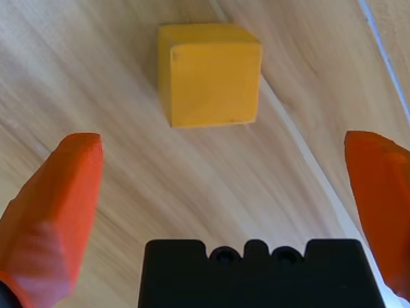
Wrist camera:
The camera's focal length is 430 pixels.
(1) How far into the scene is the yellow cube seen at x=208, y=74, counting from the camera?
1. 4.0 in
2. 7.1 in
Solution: 2. 7.1 in
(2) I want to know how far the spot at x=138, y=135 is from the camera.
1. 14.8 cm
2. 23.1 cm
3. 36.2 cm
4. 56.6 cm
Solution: 2. 23.1 cm
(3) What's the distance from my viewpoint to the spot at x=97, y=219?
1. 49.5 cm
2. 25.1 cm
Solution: 2. 25.1 cm
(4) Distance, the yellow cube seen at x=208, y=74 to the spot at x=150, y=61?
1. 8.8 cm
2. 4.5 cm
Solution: 2. 4.5 cm
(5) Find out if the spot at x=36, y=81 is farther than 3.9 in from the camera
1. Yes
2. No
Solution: 1. Yes
